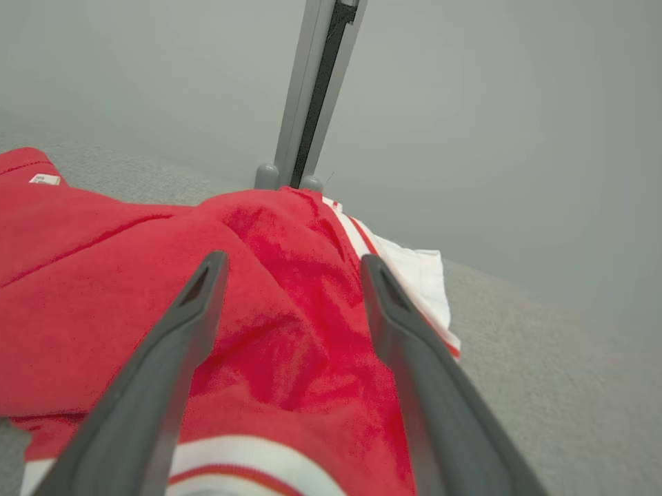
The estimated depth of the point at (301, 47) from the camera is 0.454 m.
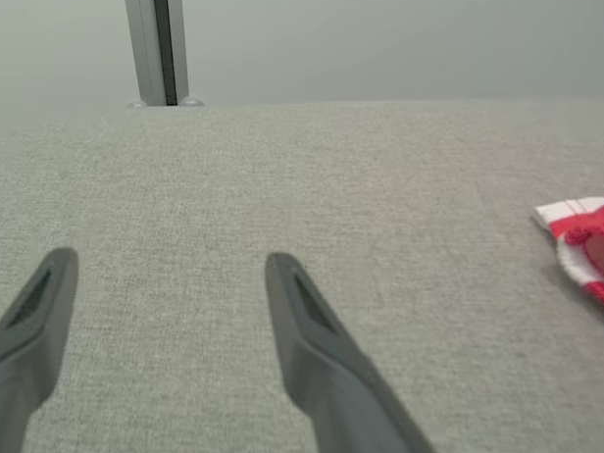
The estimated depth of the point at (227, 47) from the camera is 0.643 m.
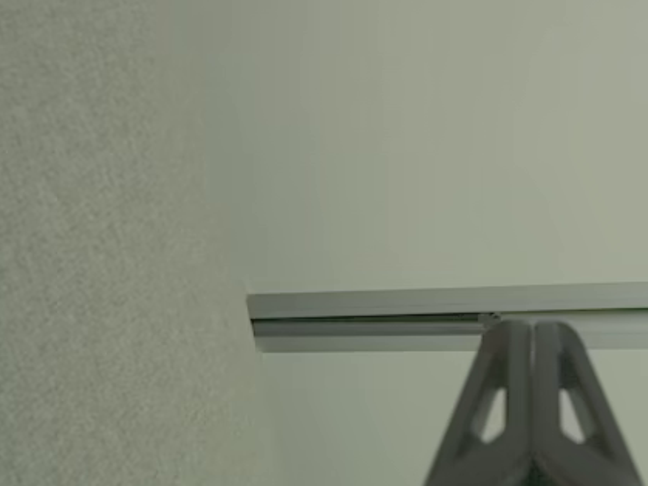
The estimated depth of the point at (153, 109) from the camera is 0.337 m.
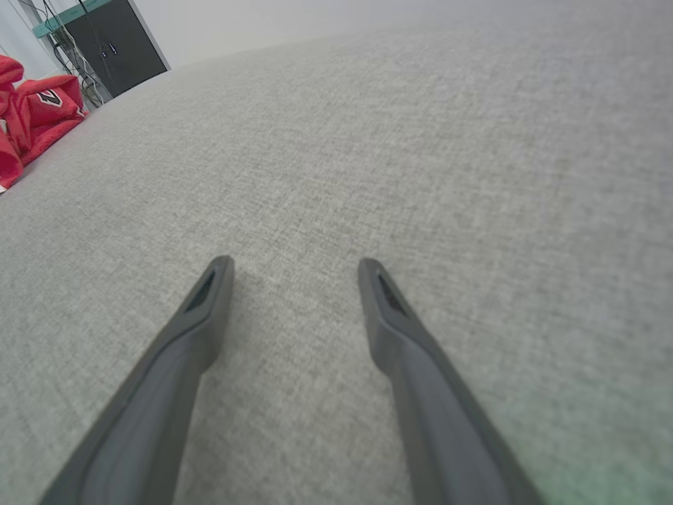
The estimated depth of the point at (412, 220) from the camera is 0.103 m.
